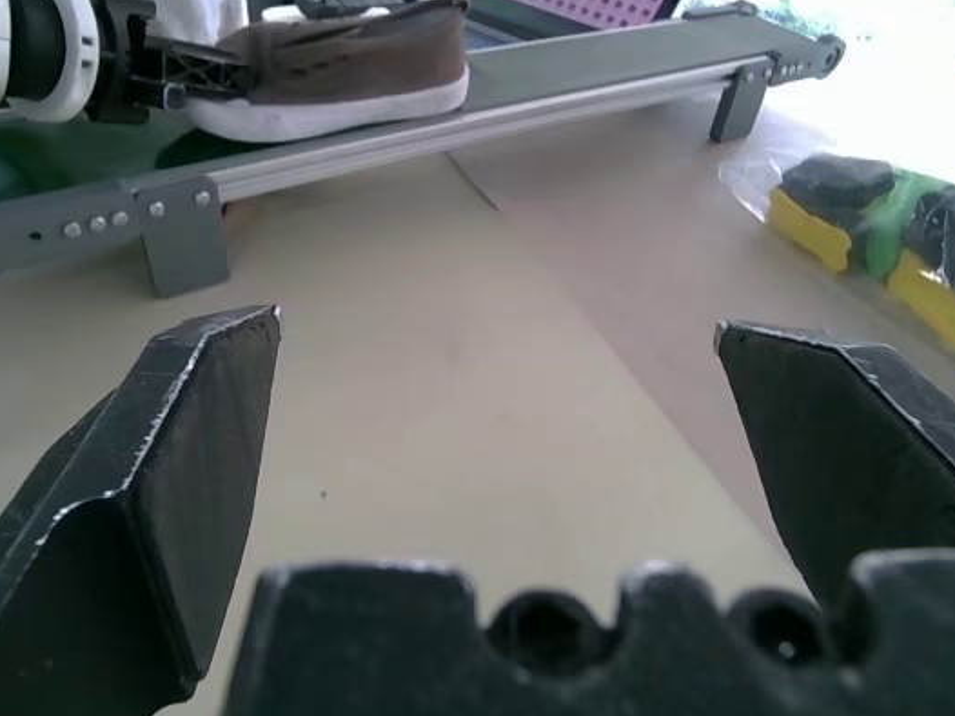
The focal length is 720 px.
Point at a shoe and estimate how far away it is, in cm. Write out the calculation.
Pixel: (333, 75)
Edge pixels: (322, 21), (339, 130)
Size in pixels = sqrt((339 - 322)**2 + (130 - 21)**2) = 110 px
Physical size ~ 5.5 cm
Distance from the camera = focal length * physical size / size in pixels = 720 * 5.5 / 110 = 36.0 cm
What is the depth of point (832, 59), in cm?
59.1
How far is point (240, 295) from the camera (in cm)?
39.6
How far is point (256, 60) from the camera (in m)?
0.361
